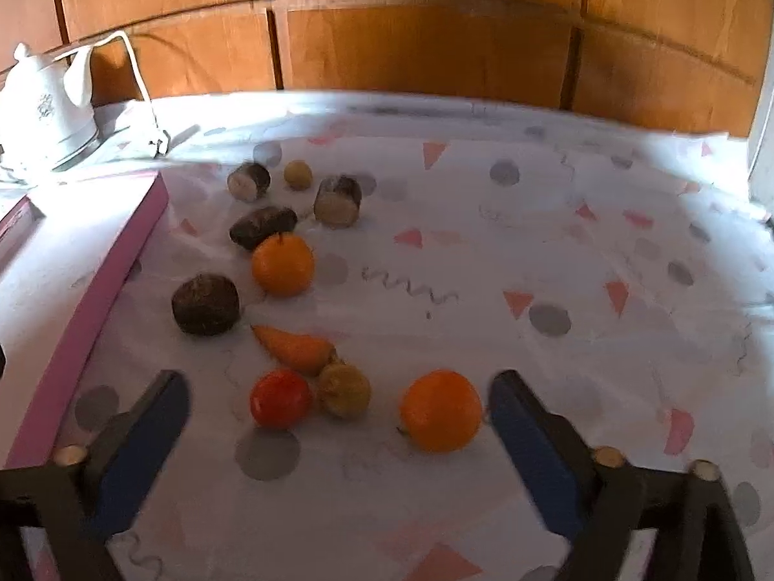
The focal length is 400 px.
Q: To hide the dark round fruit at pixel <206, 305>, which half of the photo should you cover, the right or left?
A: left
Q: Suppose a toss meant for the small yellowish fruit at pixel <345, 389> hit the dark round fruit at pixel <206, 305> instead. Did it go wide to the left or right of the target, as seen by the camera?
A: left
